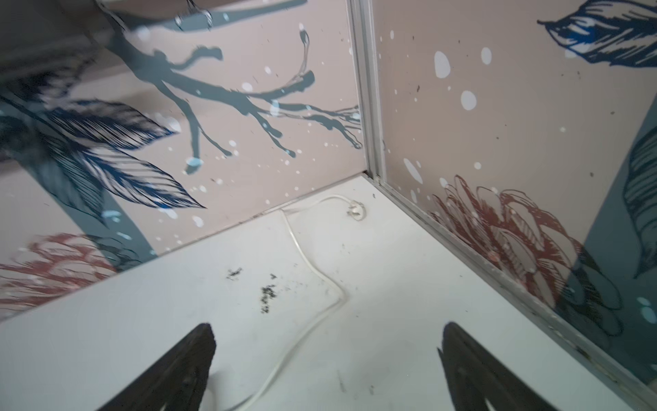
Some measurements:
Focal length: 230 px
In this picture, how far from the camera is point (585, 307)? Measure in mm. Approx. 259 mm
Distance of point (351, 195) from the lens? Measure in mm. Approx. 526 mm
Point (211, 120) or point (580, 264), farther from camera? Point (211, 120)
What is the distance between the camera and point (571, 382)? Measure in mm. Approx. 213 mm
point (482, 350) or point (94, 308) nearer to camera Point (482, 350)
